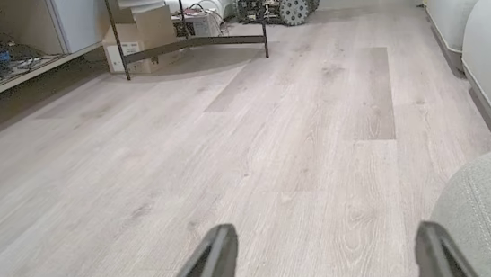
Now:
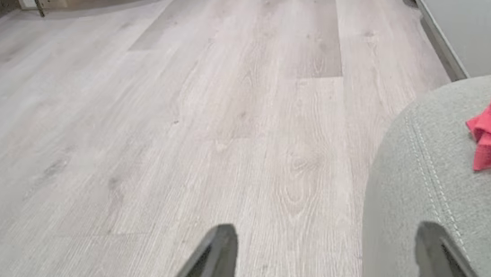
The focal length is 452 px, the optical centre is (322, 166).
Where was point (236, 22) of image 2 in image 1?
[298, 88]
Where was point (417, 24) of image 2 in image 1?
[466, 94]
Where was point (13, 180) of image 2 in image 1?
[105, 219]
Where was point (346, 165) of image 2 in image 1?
[400, 220]
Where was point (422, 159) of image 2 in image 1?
[476, 206]
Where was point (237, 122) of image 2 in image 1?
[300, 178]
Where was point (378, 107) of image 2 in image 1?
[430, 169]
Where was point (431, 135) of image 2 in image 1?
[484, 188]
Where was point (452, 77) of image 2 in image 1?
out of view
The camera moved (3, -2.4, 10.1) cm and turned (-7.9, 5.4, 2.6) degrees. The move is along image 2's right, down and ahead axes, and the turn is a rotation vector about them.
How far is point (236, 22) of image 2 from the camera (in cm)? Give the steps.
In image 1: (298, 88)
Lens distortion: small
With the camera's turn undone = (298, 88) rotated by (7.9, -5.4, -2.6) degrees = (248, 23)
Parallax in x = 248 − 236 = 12 px
Pixels from centre = 248 − 322 = -74 px
Depth = (focal length × move right − pixels from centre × move ahead) / parallax = (452 × 3 − (-74) × 10.1) / 12 = (1356 − (-747.4)) / 12 = 2103.4 / 12 = 175.3 cm
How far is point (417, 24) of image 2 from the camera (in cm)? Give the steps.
In image 1: (466, 94)
Lens distortion: small
With the camera's turn undone = (466, 94) rotated by (7.9, -5.4, -2.6) degrees = (419, 25)
Parallax in x = 419 − 417 = 2 px, too small to triangulate
Depth ≈ 159.4 cm
